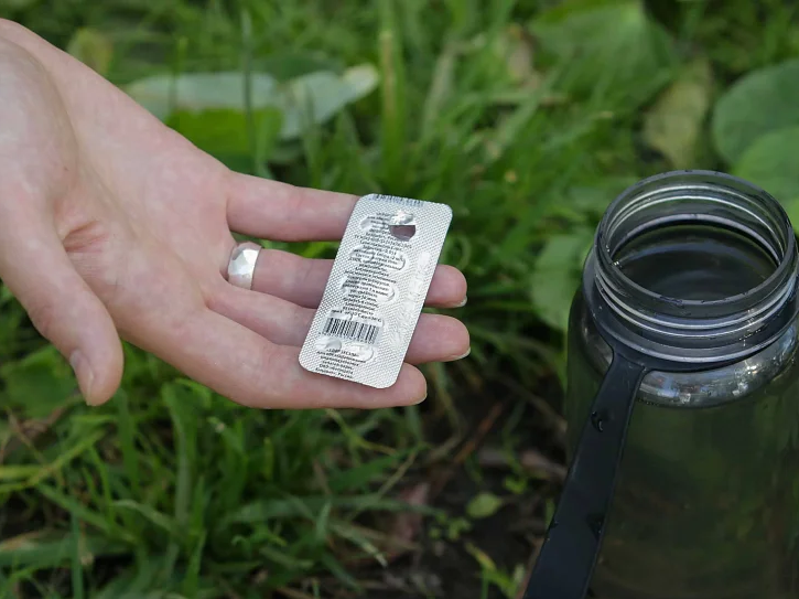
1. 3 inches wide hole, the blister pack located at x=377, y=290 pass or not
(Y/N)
Y
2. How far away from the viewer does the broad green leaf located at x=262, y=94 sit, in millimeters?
666 millimeters
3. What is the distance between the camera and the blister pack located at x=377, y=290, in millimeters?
478 millimeters
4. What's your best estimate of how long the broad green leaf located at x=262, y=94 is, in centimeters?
10.9 centimeters
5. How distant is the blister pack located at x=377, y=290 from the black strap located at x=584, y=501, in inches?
4.1 inches
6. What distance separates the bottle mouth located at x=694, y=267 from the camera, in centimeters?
46.5 centimeters
